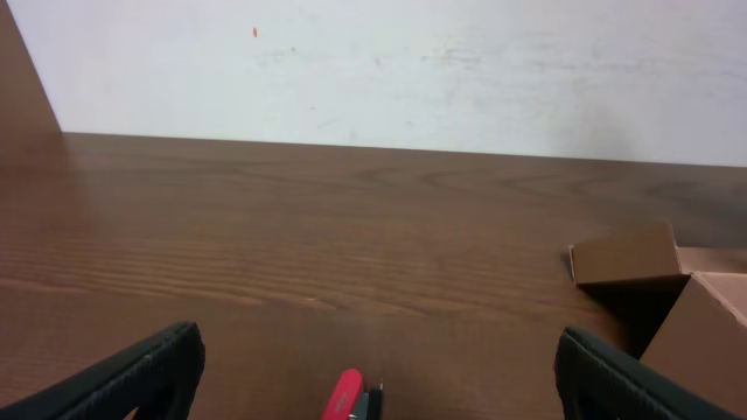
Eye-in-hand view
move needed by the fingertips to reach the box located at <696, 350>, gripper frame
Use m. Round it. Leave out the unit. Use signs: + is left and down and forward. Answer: (-0.18, 0.09, 0.08)
